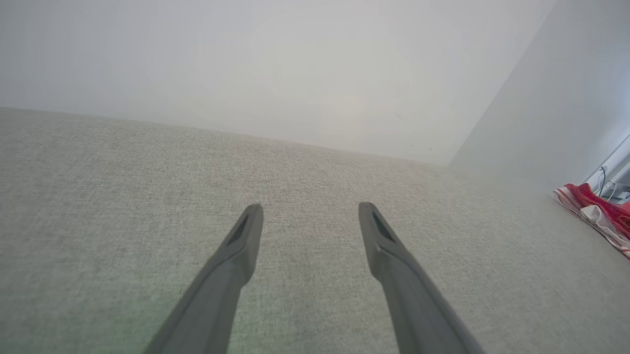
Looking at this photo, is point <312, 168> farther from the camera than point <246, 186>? Yes
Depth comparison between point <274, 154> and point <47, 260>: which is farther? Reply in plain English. Point <274, 154>.
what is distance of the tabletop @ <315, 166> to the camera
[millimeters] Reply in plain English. 218 mm.
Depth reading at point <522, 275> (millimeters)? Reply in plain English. Point <522, 275> sits about 170 mm away.
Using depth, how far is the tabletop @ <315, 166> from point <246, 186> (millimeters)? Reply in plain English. Roughly 68 mm.
